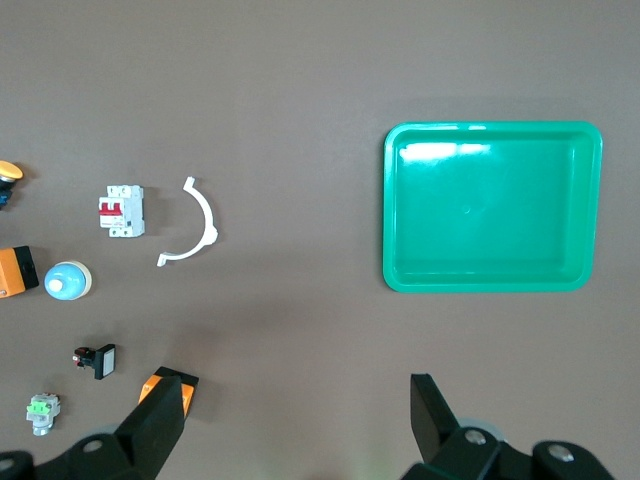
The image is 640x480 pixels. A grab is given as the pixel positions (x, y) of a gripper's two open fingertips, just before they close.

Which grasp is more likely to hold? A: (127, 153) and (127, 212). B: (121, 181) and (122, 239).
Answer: B

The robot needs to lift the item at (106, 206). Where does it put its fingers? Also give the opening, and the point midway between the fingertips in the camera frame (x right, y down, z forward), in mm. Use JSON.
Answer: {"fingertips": [[96, 202], [146, 219]], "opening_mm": 80, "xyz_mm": [-307, -46, 588]}

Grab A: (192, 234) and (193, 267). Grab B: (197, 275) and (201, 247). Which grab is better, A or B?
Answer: A

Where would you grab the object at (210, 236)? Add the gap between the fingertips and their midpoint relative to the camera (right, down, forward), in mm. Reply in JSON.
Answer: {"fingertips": [[200, 230], [223, 240]], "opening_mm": 40, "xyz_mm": [-178, -10, 625]}

